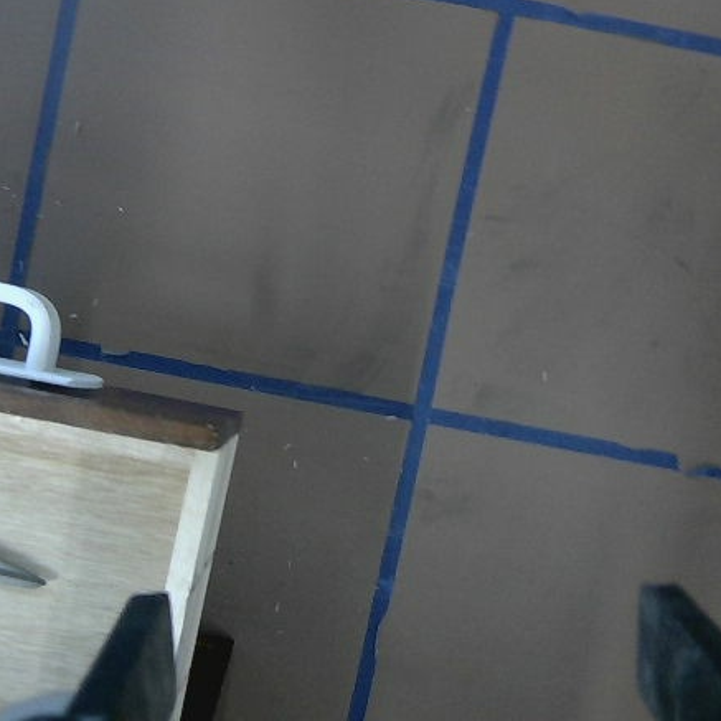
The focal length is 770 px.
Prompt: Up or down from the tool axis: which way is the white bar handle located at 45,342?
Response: In the gripper's frame, the vertical direction toward the white bar handle located at 45,342 is up.

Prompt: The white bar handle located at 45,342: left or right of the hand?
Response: To grasp the white bar handle located at 45,342, the jaws have to slide left.

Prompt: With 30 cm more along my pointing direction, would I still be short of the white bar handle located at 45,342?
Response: No

